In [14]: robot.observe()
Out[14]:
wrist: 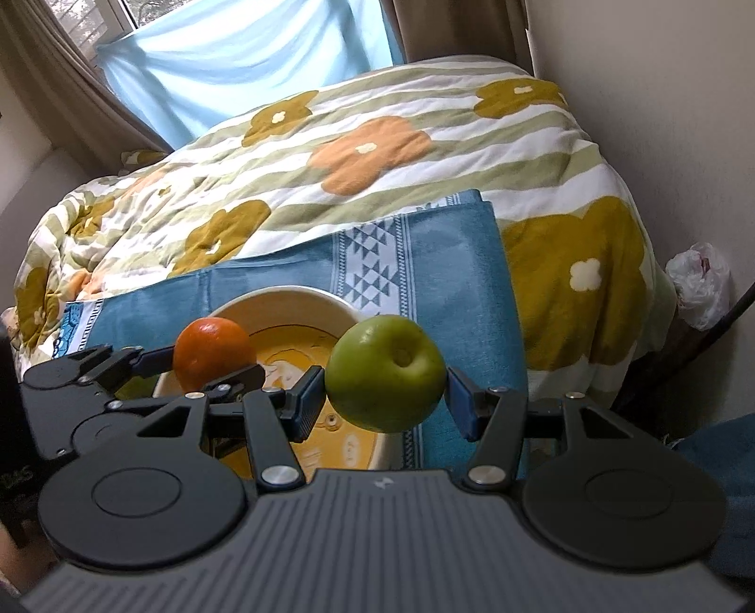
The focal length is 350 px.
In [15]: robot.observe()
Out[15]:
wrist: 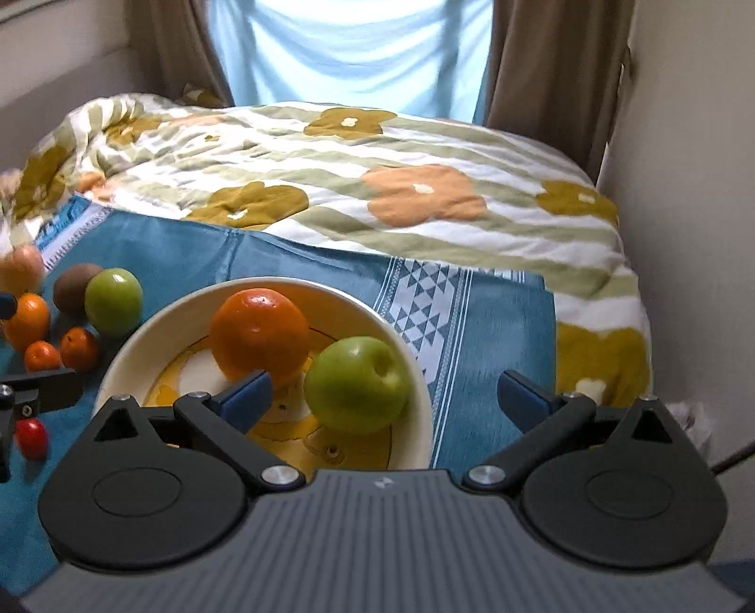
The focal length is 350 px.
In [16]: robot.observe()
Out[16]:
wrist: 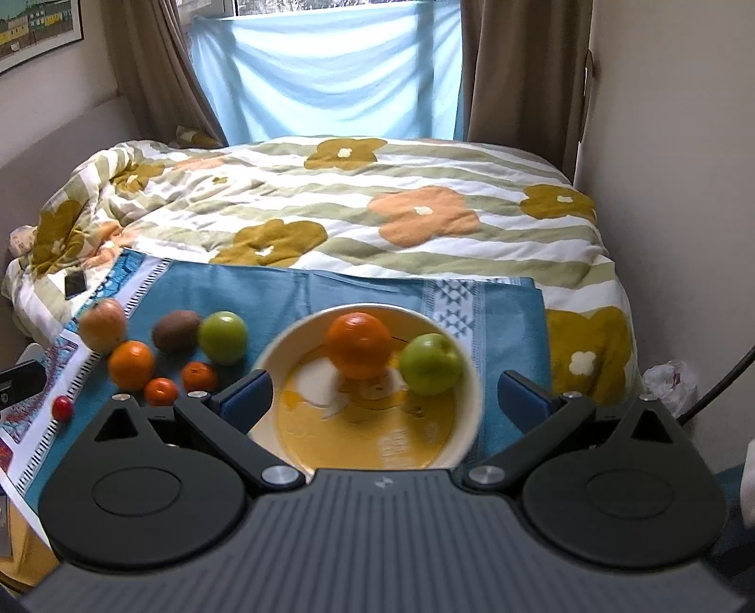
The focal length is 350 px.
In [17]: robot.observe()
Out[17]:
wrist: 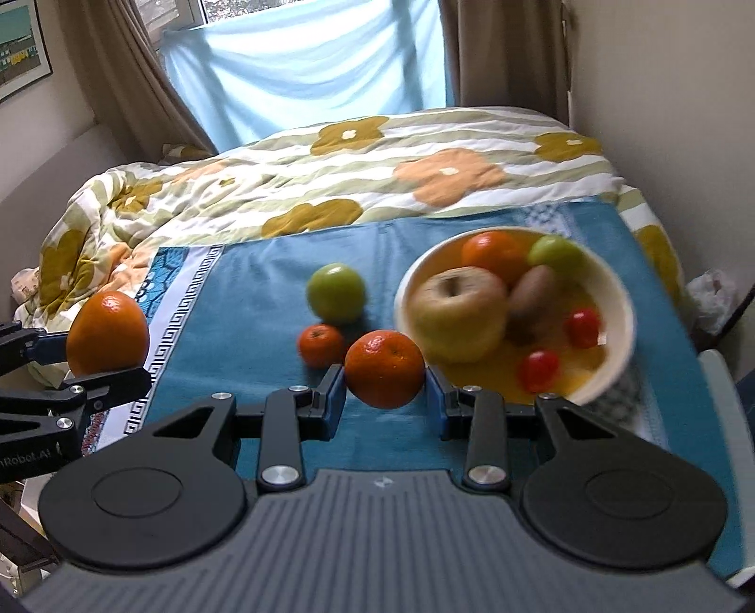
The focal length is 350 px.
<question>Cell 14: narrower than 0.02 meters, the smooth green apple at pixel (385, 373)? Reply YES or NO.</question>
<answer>NO</answer>
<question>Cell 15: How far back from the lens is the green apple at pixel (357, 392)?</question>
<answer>Roughly 0.168 meters.</answer>
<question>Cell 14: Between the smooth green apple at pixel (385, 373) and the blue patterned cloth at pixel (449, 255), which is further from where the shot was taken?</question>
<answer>The blue patterned cloth is further.</answer>
